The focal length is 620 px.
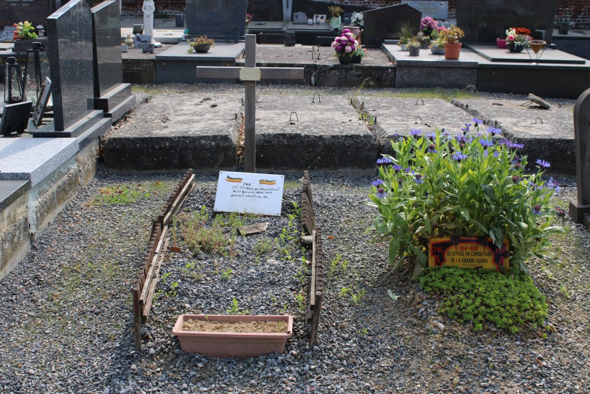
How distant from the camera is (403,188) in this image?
3627 mm

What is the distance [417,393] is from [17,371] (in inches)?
73.8

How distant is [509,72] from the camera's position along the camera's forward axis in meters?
9.59

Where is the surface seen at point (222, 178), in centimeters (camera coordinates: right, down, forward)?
(-54, -14, 458)

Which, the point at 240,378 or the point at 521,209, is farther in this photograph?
the point at 521,209

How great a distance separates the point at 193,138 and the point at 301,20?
12429 mm

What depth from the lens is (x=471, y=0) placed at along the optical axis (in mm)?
11750

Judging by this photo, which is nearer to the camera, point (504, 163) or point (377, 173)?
point (504, 163)

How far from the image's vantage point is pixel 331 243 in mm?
4250

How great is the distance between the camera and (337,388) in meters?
2.83

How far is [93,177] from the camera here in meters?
5.44

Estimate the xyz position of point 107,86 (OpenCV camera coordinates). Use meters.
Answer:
(-1.88, -1.11, 6.18)

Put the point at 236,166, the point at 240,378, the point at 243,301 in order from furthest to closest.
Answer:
the point at 236,166, the point at 243,301, the point at 240,378

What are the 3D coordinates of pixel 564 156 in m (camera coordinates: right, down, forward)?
(2.53, -0.38, 5.77)

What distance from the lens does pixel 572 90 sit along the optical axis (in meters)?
9.57

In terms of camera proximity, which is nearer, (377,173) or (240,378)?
(240,378)

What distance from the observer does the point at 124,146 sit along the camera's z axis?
550 centimetres

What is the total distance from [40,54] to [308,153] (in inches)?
151

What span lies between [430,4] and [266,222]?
1490 centimetres

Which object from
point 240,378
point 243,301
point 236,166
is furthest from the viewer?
point 236,166

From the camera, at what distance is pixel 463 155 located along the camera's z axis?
3.49 metres

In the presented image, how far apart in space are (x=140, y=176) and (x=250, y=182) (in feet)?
4.69

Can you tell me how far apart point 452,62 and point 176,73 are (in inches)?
171
